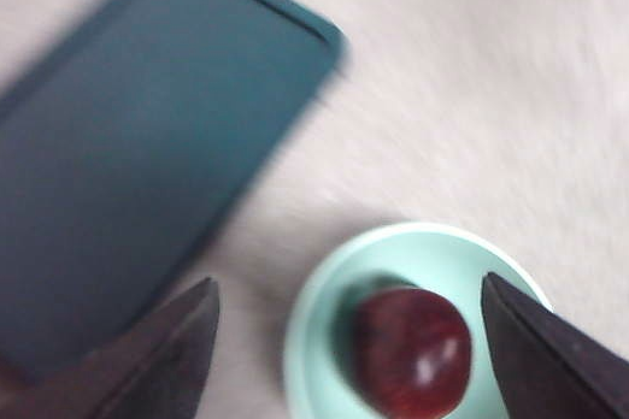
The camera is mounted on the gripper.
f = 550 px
How far forward must the end effector still travel before its fingertips draw level with the bowl @ (315, 352)? Measure in millimeters. A rough figure will do. Tell me briefly. Something like 115 mm.
How far is the plum @ (415, 354) from the end of the gripper fingers? Measure in millimeters. A rough figure will do. Tell me briefly. 121 mm.
Is the bowl @ (315, 352) on the gripper's right or left side? Tell me briefly. Easy: left.
